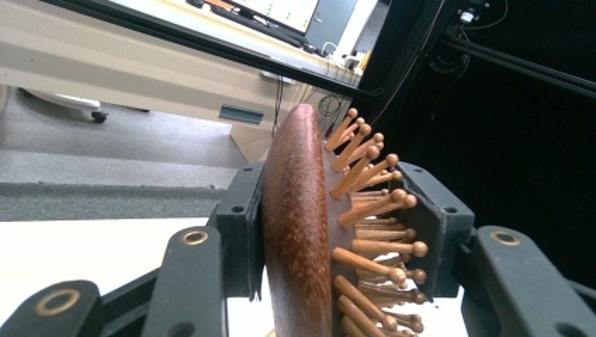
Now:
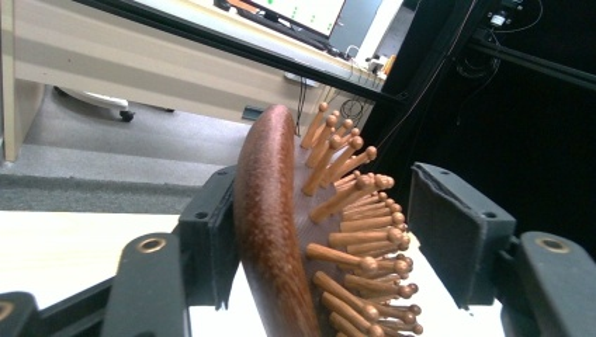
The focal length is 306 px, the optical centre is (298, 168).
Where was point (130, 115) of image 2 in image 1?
[102, 116]
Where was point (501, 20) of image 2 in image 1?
[470, 17]
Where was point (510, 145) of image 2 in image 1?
[482, 138]
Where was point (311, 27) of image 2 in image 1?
[287, 24]
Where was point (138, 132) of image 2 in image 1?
[112, 134]
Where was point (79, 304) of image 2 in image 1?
on the gripper
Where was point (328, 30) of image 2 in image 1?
[304, 26]
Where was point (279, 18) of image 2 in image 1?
[254, 16]
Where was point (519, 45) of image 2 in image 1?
[487, 41]
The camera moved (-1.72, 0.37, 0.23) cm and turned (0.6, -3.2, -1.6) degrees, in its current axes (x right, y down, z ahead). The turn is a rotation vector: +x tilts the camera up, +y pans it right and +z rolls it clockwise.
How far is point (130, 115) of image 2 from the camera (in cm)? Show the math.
In image 1: (102, 116)
Lens distortion: small
Corrected for the turn = (102, 116) rotated by (-0.6, 3.2, 1.6) degrees = (127, 116)
Disparity in x = 127 - 130 = -3 px, too small to triangulate
Depth by eye: about 161.9 cm
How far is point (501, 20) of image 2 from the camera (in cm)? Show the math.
In image 1: (470, 17)
Lens distortion: small
Corrected for the turn = (470, 17) rotated by (-0.6, 3.2, 1.6) degrees = (497, 21)
Disparity in x = 497 - 501 = -4 px, too small to triangulate
Depth by eye: about 113.5 cm
